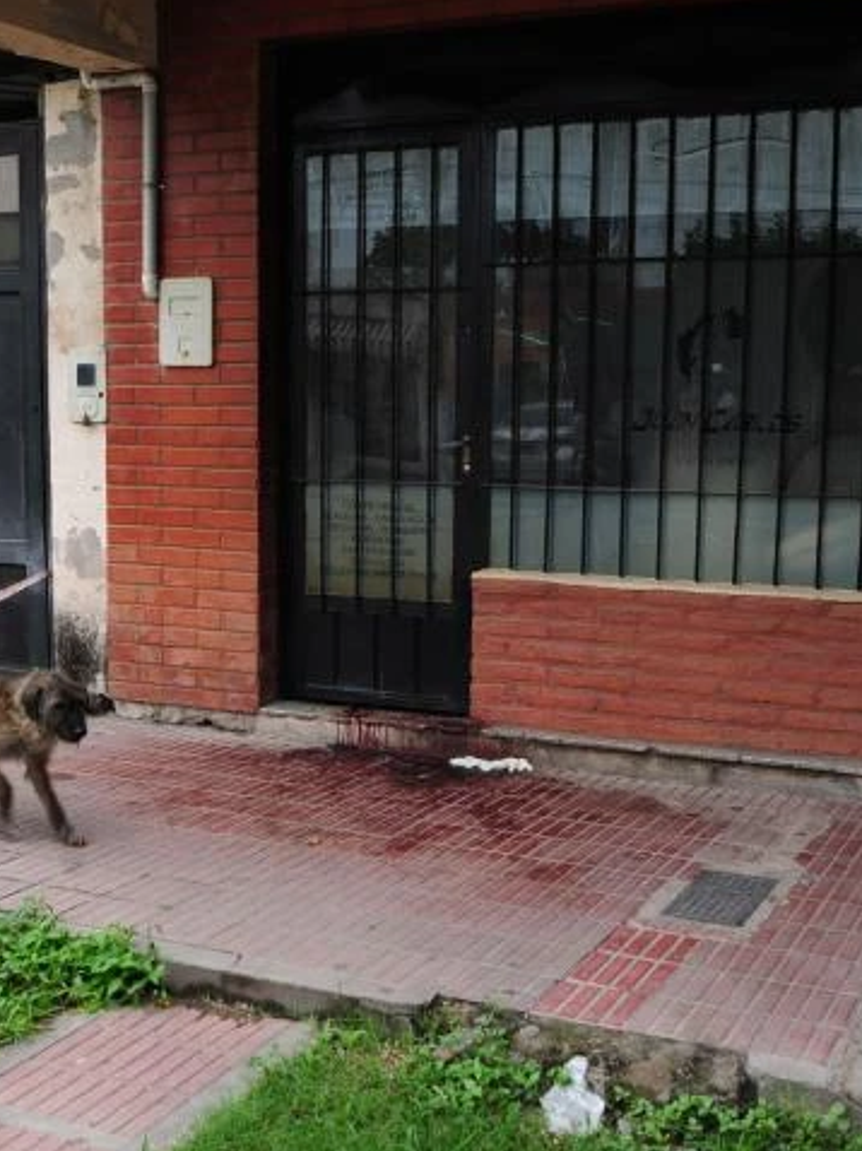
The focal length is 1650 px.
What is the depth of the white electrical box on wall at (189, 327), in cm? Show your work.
Edge pixels: (186, 277), (185, 368)
Physical size ≈ 40.6 cm
Size in the image = sqrt((186 - 185)^2 + (368 - 277)^2) = 91 px
Depth = focal length * physical size / size in the image = 1650 * 40.6 / 91 = 736.2 cm
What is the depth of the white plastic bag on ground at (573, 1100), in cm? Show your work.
Edge pixels: (574, 1056), (574, 1136)
Physical size ≈ 19.2 cm
Size in the image = 1136 - 1056 = 80 px
Depth = focal length * physical size / size in the image = 1650 * 19.2 / 80 = 396.0 cm
